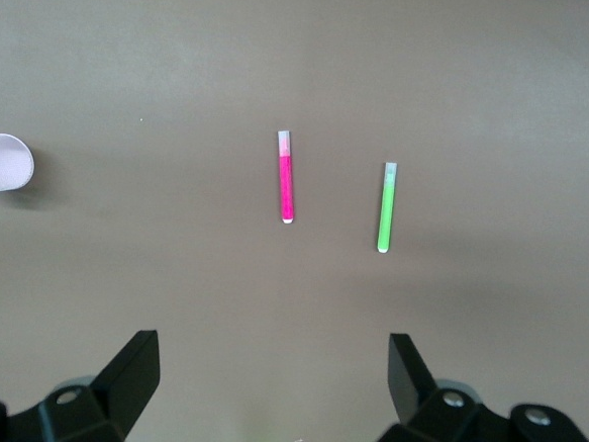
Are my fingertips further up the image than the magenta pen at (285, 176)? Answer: no
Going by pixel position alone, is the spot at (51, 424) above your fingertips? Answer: no
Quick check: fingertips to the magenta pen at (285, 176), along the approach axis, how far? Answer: roughly 40.1 cm
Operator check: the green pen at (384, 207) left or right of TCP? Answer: right
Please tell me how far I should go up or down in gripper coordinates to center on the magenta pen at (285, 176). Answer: 4.8 cm up
